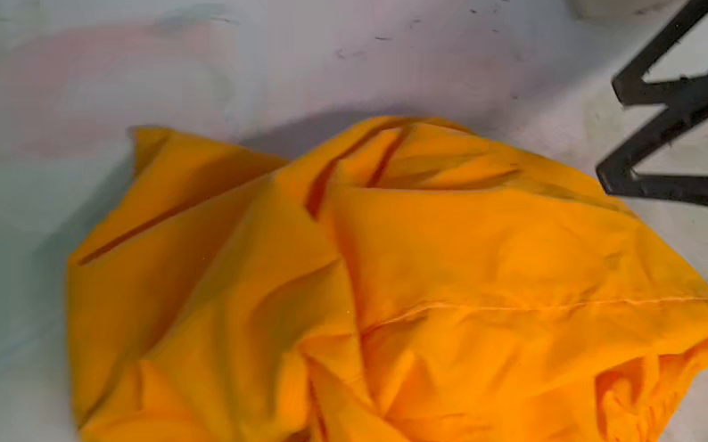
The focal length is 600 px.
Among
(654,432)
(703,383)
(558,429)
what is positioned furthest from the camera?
(703,383)

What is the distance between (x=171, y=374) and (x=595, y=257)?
0.198 m

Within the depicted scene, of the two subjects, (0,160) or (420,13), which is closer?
(0,160)

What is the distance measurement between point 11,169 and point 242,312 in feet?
0.613

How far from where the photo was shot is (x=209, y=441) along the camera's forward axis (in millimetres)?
317

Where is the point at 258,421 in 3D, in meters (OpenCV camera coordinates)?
(-0.037, 0.078, 0.262)

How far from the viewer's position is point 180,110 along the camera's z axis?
39.1cm

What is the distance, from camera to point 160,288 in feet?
1.069

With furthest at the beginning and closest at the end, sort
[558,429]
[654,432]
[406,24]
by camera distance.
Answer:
[406,24]
[654,432]
[558,429]

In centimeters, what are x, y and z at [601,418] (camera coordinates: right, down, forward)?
(11.9, 8.9, 26.7)

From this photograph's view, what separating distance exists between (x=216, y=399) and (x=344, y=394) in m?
0.068

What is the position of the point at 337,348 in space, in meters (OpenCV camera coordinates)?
(-0.004, 0.047, 0.242)

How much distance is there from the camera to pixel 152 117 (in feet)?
1.277

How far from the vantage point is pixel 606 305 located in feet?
0.857

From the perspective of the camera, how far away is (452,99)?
0.402m

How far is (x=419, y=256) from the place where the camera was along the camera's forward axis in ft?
0.854

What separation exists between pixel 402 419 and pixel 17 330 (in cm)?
21.9

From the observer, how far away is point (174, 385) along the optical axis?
11.49 inches

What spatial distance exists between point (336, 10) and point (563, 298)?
25.1 cm

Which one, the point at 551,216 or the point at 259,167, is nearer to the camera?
the point at 551,216

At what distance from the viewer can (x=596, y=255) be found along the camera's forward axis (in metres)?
0.267

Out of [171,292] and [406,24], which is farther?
[406,24]

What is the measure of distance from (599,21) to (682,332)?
0.256m
